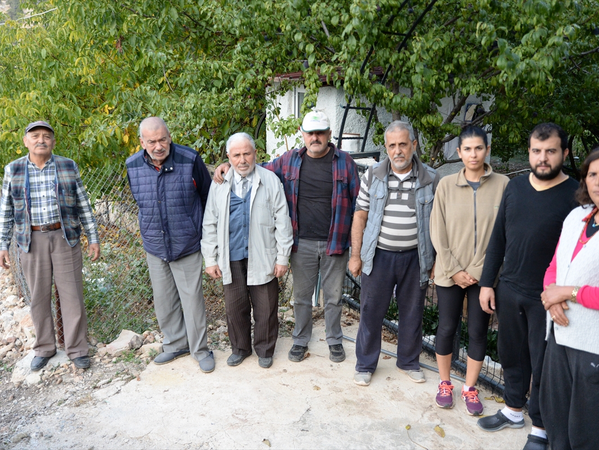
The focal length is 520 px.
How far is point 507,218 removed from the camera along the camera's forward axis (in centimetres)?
306

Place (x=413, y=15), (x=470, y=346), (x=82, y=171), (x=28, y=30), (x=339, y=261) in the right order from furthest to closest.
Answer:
(x=28, y=30) > (x=82, y=171) > (x=413, y=15) > (x=339, y=261) > (x=470, y=346)

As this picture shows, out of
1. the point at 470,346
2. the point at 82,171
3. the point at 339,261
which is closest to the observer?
the point at 470,346

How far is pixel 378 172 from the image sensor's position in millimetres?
3731

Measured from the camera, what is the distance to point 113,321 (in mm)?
5019

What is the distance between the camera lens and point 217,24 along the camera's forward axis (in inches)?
238

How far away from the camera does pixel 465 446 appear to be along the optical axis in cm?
327

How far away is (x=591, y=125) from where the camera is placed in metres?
10.0

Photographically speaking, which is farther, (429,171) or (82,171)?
(82,171)

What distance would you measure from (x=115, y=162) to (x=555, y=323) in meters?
5.35

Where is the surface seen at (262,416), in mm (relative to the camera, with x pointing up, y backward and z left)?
(-1316, -3606, 255)

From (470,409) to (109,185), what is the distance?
383 centimetres

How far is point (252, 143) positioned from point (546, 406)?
103 inches

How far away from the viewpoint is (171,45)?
7234mm

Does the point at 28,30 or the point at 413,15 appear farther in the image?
the point at 28,30

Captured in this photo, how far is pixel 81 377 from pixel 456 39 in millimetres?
4552

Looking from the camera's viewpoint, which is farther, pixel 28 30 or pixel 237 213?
pixel 28 30

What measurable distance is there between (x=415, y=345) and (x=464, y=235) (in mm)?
1083

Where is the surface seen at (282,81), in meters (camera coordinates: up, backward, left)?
(1.95, -7.14, 0.24)

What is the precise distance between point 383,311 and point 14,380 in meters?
2.99

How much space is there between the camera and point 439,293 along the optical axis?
11.8ft

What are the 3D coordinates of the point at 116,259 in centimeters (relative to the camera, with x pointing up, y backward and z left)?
(-35, -545, 189)

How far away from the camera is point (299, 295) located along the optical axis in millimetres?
4310
